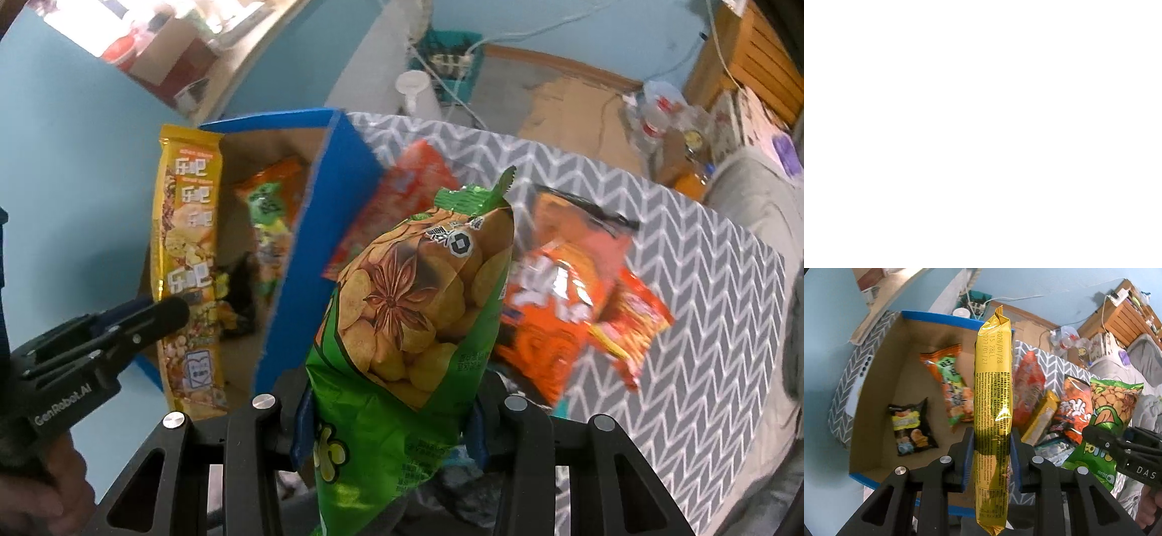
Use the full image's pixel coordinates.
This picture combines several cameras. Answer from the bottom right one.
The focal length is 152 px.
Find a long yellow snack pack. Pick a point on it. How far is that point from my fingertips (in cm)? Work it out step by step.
Where the fingertips would meet: at (989, 430), depth: about 13.1 cm
Long yellow snack pack: at (993, 399), depth: about 11.1 cm
Ahead = object depth - fingertip depth = 11.1 - 13.1 = -2.0 cm
Right of the fingertips: about 0.3 cm
Down from the fingertips: about -2.9 cm
Straight-line distance = sqrt(ahead^2 + right^2 + down^2) = sqrt((-2.0)^2 + 0.3^2 + (-2.9)^2) = 3.5 cm
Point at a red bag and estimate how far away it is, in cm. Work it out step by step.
Pixel: (1028, 386)
Edge pixels: (1028, 420), (1030, 350)
Apparent size = sqrt((1030 - 1028)^2 + (420 - 350)^2) = 70 px
Real size: about 14.6 cm
Distance = focal length * real size / apparent size = 152 * 14.6 / 70 = 31.7 cm
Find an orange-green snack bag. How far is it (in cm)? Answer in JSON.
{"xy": [951, 386], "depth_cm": 25.1}
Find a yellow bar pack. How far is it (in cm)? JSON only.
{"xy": [1042, 418], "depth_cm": 28.2}
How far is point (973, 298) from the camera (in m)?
1.207
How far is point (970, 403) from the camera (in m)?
0.265
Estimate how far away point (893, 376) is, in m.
0.263
